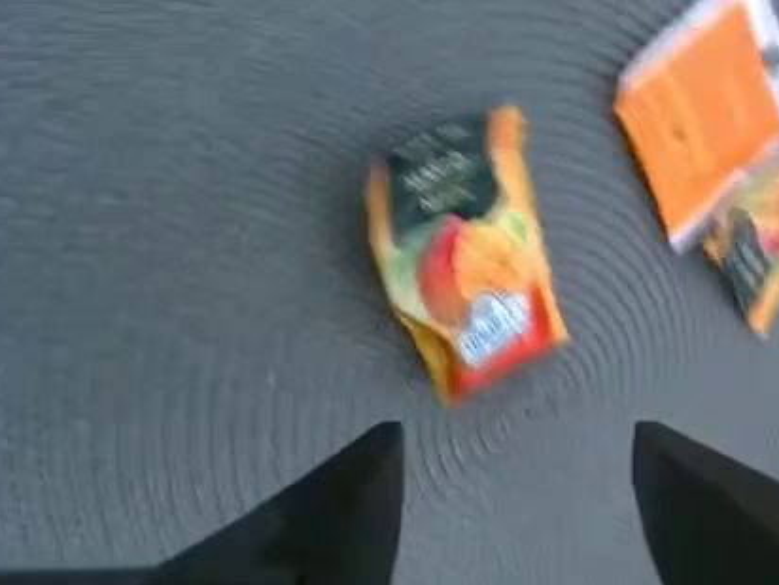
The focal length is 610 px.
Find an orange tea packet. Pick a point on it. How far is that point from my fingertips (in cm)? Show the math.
Where the fingertips would meet: at (523, 453), depth: about 11.0 cm
Orange tea packet: at (460, 250), depth: about 16.2 cm
Ahead = object depth - fingertip depth = 16.2 - 11.0 = 5.2 cm
Right of the fingertips: about -1.2 cm
Down from the fingertips: about -4.4 cm
Distance = sqrt(ahead^2 + right^2 + down^2) = sqrt(5.2^2 + (-1.2)^2 + (-4.4)^2) = 6.9 cm
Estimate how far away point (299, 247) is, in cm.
16.5
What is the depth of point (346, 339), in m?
0.177
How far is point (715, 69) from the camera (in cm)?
22.0
